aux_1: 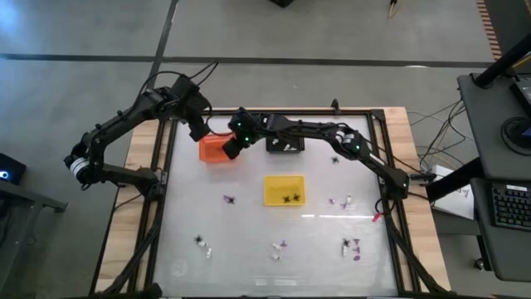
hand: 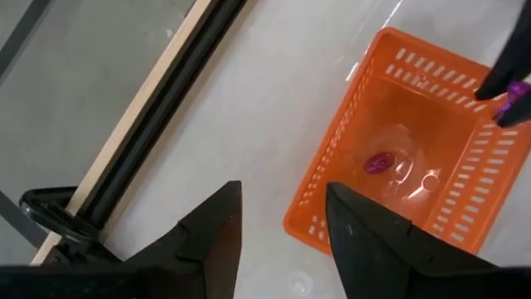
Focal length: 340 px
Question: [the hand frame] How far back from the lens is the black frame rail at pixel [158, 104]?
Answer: roughly 290 mm

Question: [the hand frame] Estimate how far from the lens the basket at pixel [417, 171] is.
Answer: roughly 266 mm

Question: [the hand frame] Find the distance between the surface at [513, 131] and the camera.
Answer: roughly 220 mm

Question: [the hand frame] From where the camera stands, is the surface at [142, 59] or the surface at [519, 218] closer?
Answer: the surface at [519, 218]

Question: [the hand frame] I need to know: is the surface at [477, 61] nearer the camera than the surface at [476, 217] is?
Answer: no

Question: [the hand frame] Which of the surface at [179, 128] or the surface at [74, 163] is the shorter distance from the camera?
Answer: the surface at [179, 128]

